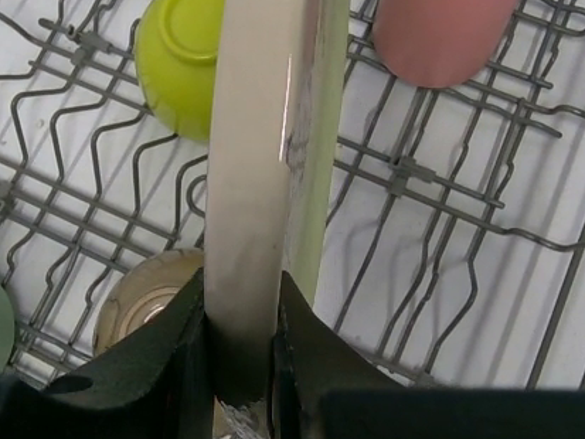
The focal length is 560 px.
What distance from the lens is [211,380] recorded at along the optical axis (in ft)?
0.38

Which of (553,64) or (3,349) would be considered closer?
(3,349)

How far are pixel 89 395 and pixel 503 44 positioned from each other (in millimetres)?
369

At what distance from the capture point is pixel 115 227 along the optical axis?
35.2cm

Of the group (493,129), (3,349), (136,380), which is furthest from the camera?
(493,129)

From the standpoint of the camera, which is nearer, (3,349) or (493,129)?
(3,349)

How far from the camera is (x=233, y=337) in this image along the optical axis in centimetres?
11.1

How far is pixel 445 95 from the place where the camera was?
0.36m

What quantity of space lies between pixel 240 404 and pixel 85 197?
26.9 centimetres

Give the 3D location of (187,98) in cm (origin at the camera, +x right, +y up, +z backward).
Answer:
(-6.1, 7.1, -32.1)

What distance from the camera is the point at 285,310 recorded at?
0.11 m

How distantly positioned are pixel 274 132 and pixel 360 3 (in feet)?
1.03

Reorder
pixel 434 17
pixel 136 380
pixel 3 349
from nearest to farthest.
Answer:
pixel 136 380
pixel 434 17
pixel 3 349

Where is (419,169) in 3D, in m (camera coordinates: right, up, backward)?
(0.078, 0.031, -0.346)

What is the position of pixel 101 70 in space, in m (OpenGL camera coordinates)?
(-0.131, 0.102, -0.372)

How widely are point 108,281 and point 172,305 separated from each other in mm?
248

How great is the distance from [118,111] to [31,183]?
75 millimetres

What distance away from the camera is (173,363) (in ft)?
0.28

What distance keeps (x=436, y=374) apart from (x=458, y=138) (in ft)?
0.48

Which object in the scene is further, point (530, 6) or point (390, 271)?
point (530, 6)

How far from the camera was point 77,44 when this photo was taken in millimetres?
380

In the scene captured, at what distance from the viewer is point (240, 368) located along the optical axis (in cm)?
11.4

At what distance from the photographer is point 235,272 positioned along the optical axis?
105mm
